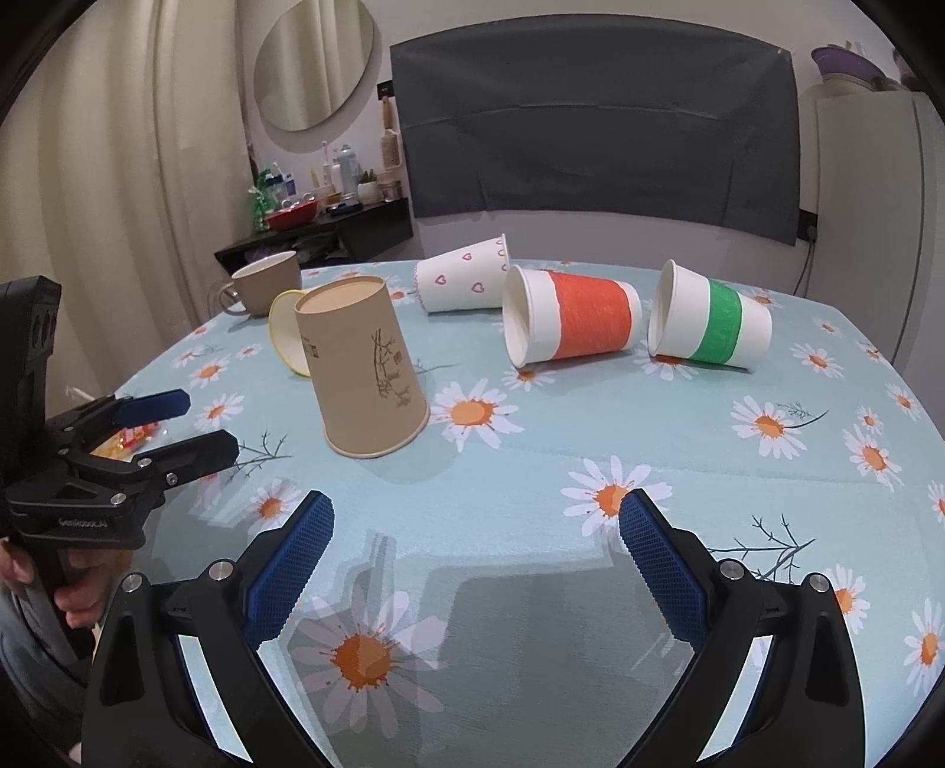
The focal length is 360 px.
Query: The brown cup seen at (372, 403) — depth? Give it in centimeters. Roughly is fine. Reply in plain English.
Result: Measured from the camera, the brown cup seen at (372, 403) is 19 cm away.
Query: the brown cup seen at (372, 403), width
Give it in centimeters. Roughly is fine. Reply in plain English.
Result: The physical width of the brown cup seen at (372, 403) comes out to 6 cm.
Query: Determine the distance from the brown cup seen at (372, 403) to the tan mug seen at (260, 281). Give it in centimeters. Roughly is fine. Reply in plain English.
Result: The tan mug seen at (260, 281) lies at a distance from the brown cup seen at (372, 403) of about 34 cm.
